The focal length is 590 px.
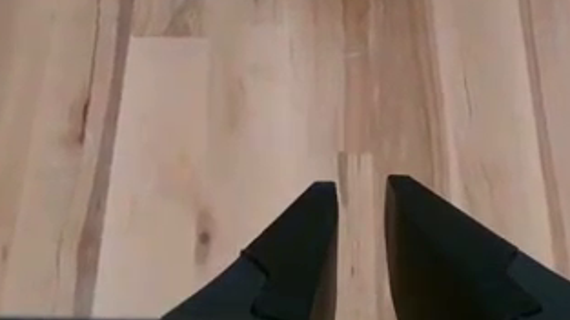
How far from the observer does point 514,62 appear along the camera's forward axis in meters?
0.32

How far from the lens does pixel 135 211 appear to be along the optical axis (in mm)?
302

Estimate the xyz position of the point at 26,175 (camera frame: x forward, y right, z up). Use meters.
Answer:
(0.308, -0.132, -0.007)

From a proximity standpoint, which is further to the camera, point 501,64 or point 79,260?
point 501,64

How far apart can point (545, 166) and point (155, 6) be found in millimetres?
231

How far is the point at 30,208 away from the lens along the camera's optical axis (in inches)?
11.96

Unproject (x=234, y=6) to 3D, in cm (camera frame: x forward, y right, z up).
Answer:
(33.4, -2.9, 8.8)

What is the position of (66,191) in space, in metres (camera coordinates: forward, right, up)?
(0.306, -0.110, -0.016)

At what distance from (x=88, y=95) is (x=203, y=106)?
0.205 ft

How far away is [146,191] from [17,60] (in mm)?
108

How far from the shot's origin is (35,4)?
33.8 centimetres

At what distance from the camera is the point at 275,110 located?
1.035 ft

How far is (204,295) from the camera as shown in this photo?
0.07 metres

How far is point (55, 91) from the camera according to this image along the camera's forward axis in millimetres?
322

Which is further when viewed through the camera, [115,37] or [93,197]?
[115,37]

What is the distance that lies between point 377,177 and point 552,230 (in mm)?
91

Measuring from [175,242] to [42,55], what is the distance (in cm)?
13.1

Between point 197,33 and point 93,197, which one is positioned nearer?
point 93,197

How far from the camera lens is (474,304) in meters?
0.07

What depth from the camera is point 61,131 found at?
0.32 m

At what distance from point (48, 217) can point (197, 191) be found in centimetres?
7.5

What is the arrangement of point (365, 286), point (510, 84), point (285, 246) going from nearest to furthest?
point (285, 246), point (365, 286), point (510, 84)

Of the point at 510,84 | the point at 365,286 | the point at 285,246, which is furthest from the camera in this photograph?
the point at 510,84
